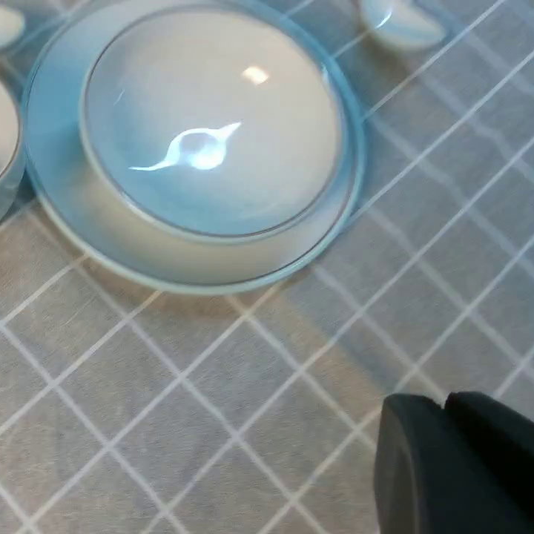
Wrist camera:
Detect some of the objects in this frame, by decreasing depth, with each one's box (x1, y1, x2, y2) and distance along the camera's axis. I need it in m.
- white bowl: [80, 6, 346, 242]; 0.364 m
- white bowl: [24, 0, 366, 294]; 0.337 m

